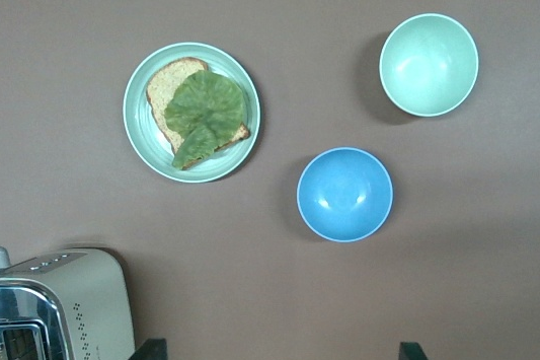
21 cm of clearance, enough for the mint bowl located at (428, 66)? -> yes
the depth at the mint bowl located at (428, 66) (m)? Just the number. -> 0.575
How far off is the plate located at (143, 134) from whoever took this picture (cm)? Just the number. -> 58.2
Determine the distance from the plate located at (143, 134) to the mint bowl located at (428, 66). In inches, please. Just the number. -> 17.0
